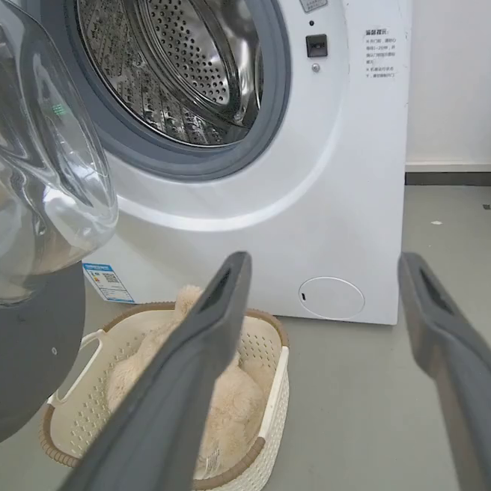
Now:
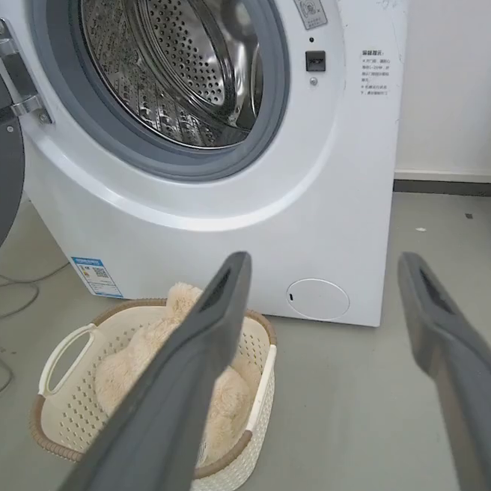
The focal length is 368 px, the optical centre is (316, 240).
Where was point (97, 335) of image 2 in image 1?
[107, 341]
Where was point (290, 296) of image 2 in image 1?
[302, 296]
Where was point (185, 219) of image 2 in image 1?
[192, 220]
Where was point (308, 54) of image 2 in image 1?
[309, 39]
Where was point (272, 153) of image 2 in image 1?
[277, 146]
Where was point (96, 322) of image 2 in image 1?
[105, 328]
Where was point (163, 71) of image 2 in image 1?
[166, 72]
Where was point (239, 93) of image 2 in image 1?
[244, 92]
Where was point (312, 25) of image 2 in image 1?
[311, 7]
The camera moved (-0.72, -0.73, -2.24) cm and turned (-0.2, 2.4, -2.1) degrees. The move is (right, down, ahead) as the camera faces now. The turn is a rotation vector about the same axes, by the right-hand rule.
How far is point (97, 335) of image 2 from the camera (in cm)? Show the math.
Match in image 1: (107, 341)
Lens distortion: small
With the camera's turn undone = (107, 341) rotated by (0.2, -2.4, 2.1) degrees = (83, 334)
Shift in x = 83 - 97 = -14 px
Pixels from centre = 83 - 316 = -233 px
Depth = (focal length * move right - pixels from centre * move ahead) / shift = (368 * (-0.72) - (-233) * (-2.24)) / (-14) = (-264.96 - 521.92) / (-14) = -786.88 / (-14) = 56.2 cm
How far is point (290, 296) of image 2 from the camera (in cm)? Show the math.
Match in image 1: (302, 296)
Lens distortion: small
With the camera's turn undone = (302, 296) rotated by (0.2, -2.4, 2.1) degrees = (285, 294)
Shift in x = 285 - 290 = -5 px, too small to triangulate
Estimated depth ~ 66.0 cm
